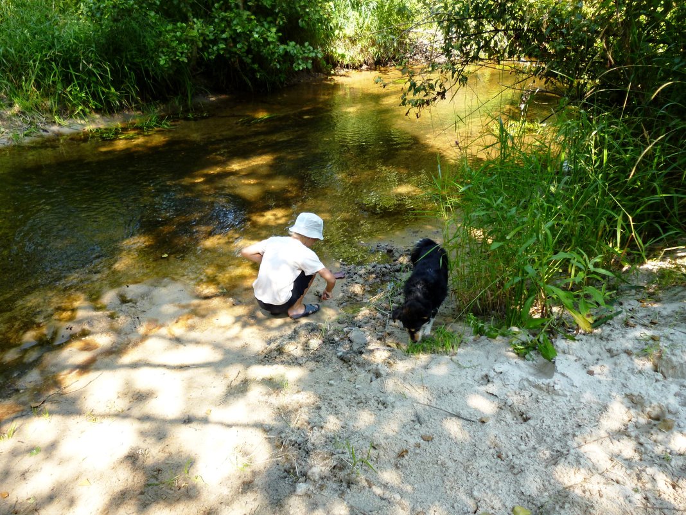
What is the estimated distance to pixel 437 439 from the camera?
2.71 meters

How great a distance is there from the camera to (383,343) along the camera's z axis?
3.74 meters

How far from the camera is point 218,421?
10.00 ft

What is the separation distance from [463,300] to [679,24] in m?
2.75

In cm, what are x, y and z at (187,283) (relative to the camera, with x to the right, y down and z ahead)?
(-161, 27, 487)

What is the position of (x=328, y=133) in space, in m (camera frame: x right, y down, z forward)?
(-0.28, -2.40, 9.11)

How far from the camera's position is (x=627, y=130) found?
389 centimetres

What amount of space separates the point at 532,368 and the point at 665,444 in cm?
82

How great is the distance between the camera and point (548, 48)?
4426 mm

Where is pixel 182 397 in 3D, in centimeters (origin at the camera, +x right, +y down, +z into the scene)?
(-113, 98, 331)

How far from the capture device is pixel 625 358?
2.91 meters

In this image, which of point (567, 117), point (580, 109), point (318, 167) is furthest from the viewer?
point (318, 167)

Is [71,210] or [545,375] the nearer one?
[545,375]

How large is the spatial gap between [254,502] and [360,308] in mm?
2078

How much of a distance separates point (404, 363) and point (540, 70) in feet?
10.6

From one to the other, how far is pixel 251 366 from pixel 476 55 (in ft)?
12.4

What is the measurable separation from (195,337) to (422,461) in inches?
90.4

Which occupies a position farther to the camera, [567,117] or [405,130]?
[405,130]

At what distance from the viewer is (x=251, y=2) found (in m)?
10.2

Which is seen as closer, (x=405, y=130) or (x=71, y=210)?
(x=71, y=210)

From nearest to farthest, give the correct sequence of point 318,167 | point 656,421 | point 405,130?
point 656,421 → point 318,167 → point 405,130

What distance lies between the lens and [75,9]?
10.8 metres

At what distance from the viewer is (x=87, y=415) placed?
3.21 m
